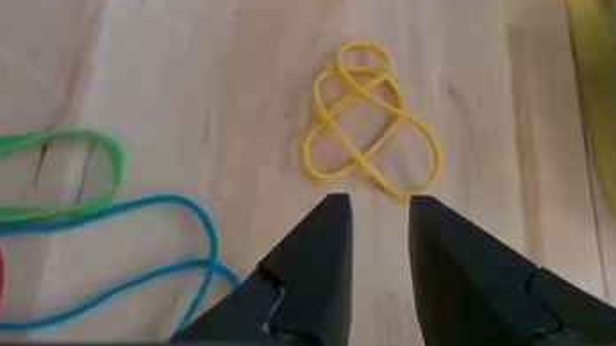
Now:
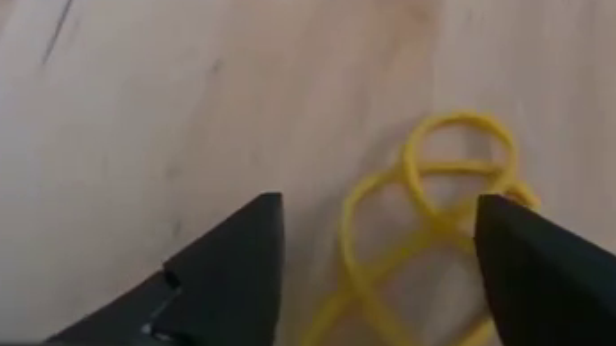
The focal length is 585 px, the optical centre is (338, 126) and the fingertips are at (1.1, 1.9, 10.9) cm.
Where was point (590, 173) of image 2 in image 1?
[420, 76]
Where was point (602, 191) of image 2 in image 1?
[424, 85]
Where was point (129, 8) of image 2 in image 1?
out of view
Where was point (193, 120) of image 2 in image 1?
[230, 41]
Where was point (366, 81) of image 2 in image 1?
[315, 25]
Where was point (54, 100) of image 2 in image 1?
[152, 25]
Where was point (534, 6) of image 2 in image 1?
out of view
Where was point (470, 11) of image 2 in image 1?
out of view
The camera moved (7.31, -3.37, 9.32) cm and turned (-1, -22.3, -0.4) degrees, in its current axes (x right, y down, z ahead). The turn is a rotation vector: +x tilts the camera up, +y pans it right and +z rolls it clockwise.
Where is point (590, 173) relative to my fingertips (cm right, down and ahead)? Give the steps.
In image 1: (420, 76)
Lens distortion: small
Corrected for the turn = (420, 76) rotated by (1, 22.3, 0.4) degrees = (680, 59)
Disparity in y = 59 − 173 = -114 px
Pixels from centre = 59 − 126 = -67 px
Depth = (focal length × move down − pixels from centre × move ahead) / disparity = (585 × (-3.37) − (-67) × 9.32) / (-114) = (-1971.45 − (-624.44)) / (-114) = -1347.01 / (-114) = 11.8 cm
Right of the camera = (x − centre x) × depth / focal length = (590 − 338) × 11.8 / 585 = 5.1 cm
Down from the camera = (y − centre y) × depth / focal length = (173 − 126) × 11.8 / 585 = 0.9 cm
Offset = (right, down, depth) − fingertips = (5.1, 0.9, 11.8) − (1.1, 1.9, 10.9) = (4.0, -1.0, 0.9) cm
Between the fingers? maybe
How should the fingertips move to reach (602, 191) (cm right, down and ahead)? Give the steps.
In image 1: (424, 85)
Lens distortion: small
Corrected for the turn = (424, 85) rotated by (1, 22.3, 0.4) degrees = (686, 69)
Disparity in y = 69 − 191 = -122 px
Pixels from centre = 69 − 126 = -57 px
Depth = (focal length × move down − pixels from centre × move ahead) / disparity = (585 × (-3.37) − (-57) × 9.32) / (-122) = (-1971.45 − (-531.24)) / (-122) = -1440.21 / (-122) = 11.8 cm
Right of the camera = (x − centre x) × depth / focal length = (602 − 338) × 11.8 / 585 = 5.3 cm
Down from the camera = (y − centre y) × depth / focal length = (191 − 126) × 11.8 / 585 = 1.3 cm
Offset = (right, down, depth) − fingertips = (5.3, 1.3, 11.8) − (1.1, 1.9, 10.9) = (4.2, -0.6, 0.9) cm
Between the fingers? maybe
